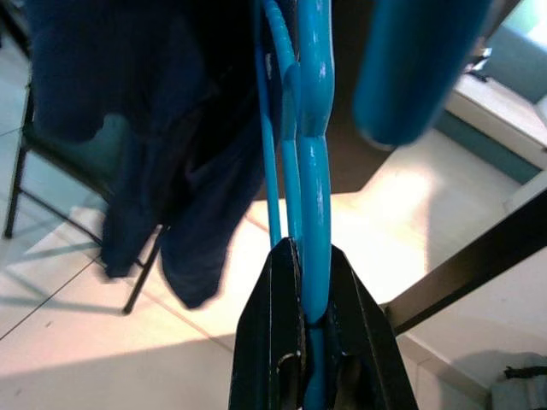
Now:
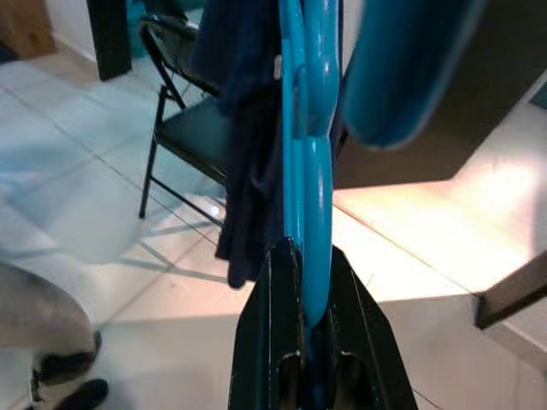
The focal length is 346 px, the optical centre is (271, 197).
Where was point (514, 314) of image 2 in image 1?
[416, 325]
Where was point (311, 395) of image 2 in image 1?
on the gripper
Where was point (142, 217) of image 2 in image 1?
[9, 237]
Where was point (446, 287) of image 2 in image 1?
hidden
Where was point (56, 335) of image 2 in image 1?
out of view
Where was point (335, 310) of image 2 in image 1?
on the gripper
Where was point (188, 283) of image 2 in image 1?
[70, 319]
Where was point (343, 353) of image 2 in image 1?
on the gripper
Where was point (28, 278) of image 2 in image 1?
out of view
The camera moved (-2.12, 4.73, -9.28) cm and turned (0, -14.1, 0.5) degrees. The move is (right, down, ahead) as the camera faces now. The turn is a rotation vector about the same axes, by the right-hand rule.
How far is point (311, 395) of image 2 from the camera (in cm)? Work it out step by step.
Match in image 1: it moves with the camera, so can't triangulate
Depth ≈ 6.9 cm
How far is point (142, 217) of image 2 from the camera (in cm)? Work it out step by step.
Match in image 1: (9, 237)
Lens distortion: small
Without the rotation = (9, 237) rotated by (0, 14.1, -0.5) degrees = (124, 233)
Disparity in x = 124 − 142 = -18 px
Pixels from centre = 124 − 271 = -147 px
Depth = (focal length × move right − pixels from centre × move ahead) ÷ disparity = (346 × (-2.12) − (-147) × (-9.28)) ÷ (-18) = (-733.52 − 1364.16) ÷ (-18) = -2097.68 ÷ (-18) = 116.5 cm
